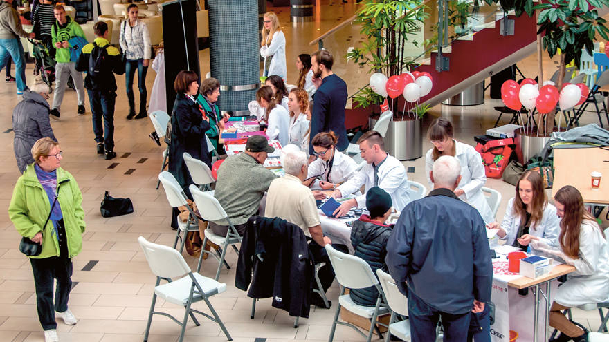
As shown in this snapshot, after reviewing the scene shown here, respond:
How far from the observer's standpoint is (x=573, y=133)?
6.42 m

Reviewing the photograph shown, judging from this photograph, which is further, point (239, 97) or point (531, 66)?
point (531, 66)

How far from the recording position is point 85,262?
5672 millimetres

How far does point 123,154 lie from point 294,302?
5.46 metres

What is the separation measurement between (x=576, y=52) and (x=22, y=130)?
6.19 m

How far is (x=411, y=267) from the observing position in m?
3.23

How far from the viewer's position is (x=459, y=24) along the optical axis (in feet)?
27.6

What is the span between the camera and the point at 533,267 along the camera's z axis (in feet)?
11.9

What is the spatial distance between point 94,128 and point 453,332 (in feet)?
22.5

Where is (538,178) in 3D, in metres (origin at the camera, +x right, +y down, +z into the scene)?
(1.60, 0.05, 4.10)

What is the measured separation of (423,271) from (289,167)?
4.98 feet

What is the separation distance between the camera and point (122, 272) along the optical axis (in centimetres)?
546

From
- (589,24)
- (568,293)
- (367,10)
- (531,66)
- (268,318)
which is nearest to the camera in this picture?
(568,293)

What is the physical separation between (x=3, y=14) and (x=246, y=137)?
281 inches

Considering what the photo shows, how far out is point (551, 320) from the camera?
4004mm

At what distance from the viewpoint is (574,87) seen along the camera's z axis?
7.18 meters

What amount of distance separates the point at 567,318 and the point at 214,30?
19.5ft

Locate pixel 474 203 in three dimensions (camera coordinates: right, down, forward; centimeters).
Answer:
(136, 26, 479)

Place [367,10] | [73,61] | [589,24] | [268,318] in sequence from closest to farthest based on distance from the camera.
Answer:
[268,318] < [589,24] < [367,10] < [73,61]

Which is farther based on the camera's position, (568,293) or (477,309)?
(568,293)

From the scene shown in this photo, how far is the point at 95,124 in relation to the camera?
8.58 meters

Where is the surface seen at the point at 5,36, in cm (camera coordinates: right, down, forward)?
(-562, -253, 1123)

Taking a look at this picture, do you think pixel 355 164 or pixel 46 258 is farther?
pixel 355 164
